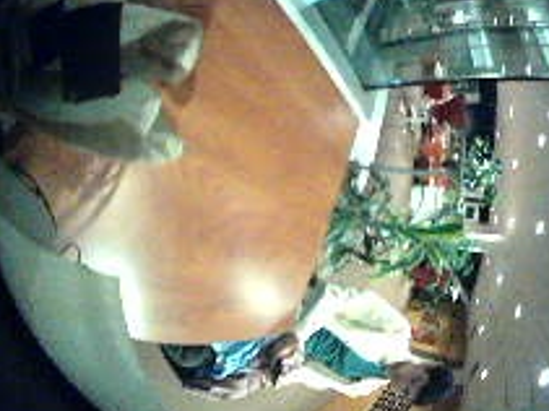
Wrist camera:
The camera sees the spot at pixel (456, 282) at a depth of 407.4 centimeters.
The nearer to the camera, of the spot at pixel (438, 66) and the spot at pixel (498, 227), is the spot at pixel (438, 66).
The camera is separated from the spot at pixel (399, 3) by 33.7 centimeters.
The spot at pixel (386, 240) is at a depth of 79.2 centimeters.
The spot at pixel (386, 240) lies at a distance from the spot at pixel (498, 227) of about 533.4 centimeters.
